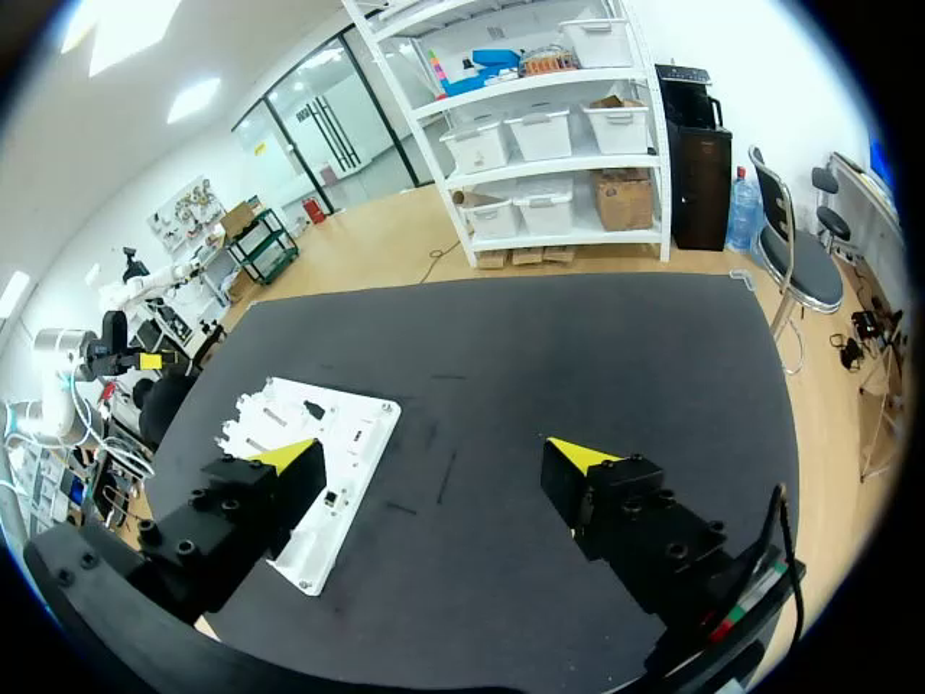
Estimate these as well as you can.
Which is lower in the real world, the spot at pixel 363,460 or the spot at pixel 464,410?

It's the spot at pixel 464,410.

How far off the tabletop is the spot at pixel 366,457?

It's 2.2 centimetres up.

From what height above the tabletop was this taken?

The camera is at 27.8 centimetres.

